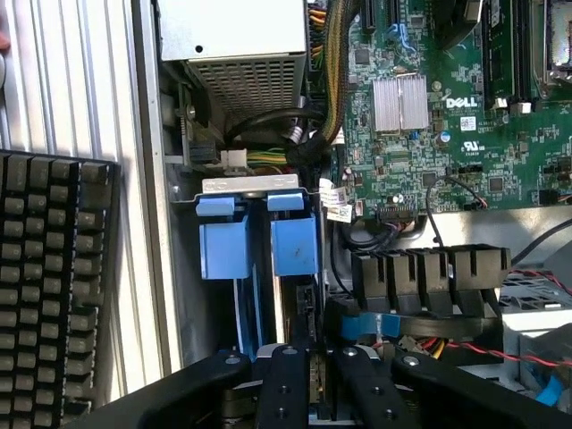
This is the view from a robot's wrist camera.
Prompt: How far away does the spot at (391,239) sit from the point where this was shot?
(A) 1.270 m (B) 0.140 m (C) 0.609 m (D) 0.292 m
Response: D

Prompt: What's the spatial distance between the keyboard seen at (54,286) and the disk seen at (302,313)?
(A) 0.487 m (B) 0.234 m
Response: B

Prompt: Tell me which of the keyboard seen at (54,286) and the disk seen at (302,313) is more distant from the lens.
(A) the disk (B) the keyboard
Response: B

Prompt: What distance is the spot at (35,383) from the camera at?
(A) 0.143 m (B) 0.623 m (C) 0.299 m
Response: C

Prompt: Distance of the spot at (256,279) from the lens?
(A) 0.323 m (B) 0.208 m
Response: B

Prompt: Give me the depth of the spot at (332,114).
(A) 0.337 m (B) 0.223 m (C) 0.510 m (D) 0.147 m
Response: B

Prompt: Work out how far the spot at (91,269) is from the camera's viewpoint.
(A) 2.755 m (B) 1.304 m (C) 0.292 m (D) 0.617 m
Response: C

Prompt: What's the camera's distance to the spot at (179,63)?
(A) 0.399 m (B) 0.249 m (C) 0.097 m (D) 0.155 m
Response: D

